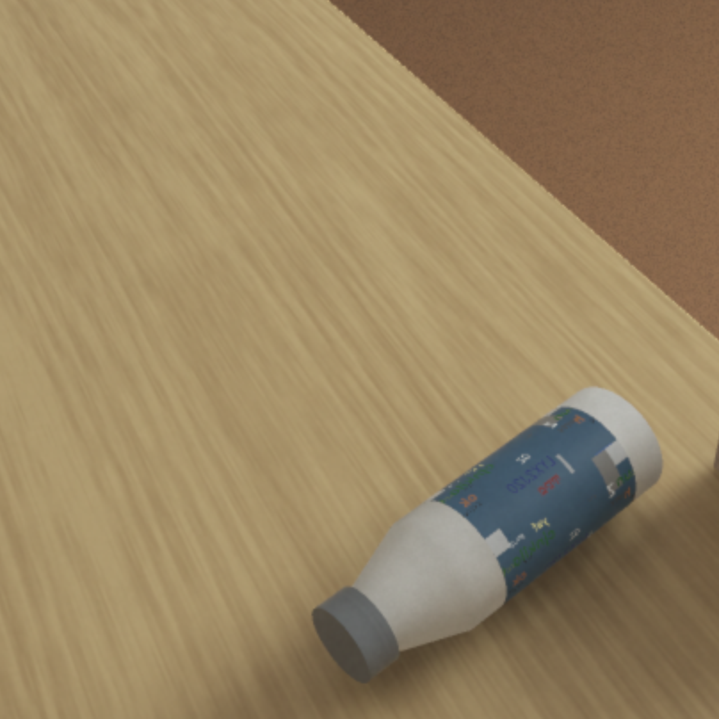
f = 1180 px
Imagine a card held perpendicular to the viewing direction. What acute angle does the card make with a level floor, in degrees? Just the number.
48
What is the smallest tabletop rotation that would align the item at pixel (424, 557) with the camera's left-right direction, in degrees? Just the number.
41
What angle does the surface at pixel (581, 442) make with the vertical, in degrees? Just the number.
76
